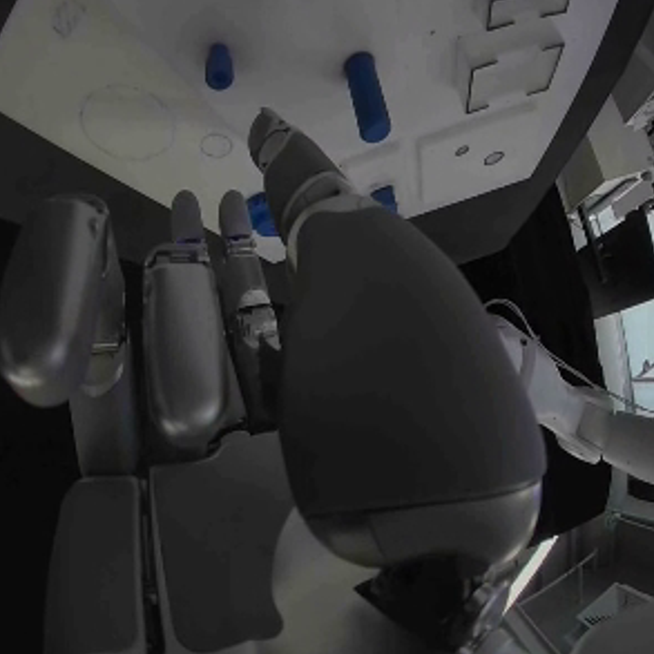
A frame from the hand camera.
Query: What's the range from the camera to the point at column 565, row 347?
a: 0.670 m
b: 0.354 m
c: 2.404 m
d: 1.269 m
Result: d: 1.269 m
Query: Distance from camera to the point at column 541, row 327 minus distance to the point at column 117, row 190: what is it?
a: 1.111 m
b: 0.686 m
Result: a: 1.111 m
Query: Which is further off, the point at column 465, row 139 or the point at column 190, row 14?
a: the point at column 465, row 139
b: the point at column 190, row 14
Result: a: the point at column 465, row 139
